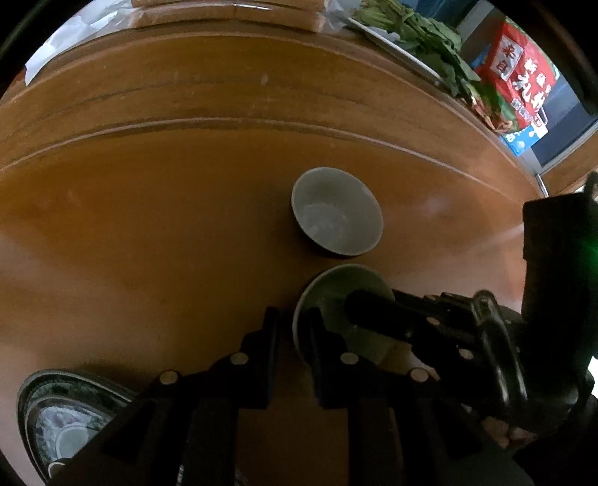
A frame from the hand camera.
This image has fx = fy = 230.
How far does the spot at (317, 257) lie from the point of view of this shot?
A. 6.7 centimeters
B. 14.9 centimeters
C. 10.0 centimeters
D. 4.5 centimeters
B
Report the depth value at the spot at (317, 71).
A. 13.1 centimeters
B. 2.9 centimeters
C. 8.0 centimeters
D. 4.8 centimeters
A
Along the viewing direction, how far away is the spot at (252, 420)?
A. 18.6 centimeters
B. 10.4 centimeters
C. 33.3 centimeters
B
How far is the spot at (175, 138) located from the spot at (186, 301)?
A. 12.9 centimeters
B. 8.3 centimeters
A
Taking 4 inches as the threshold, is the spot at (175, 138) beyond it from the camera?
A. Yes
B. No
A
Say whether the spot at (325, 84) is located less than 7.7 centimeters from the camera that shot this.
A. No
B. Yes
A
